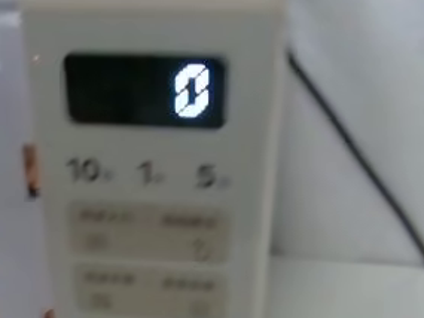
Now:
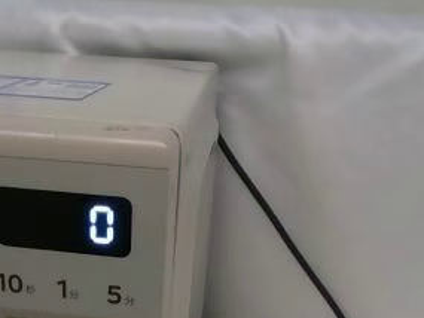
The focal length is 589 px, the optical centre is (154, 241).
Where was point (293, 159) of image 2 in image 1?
[359, 53]
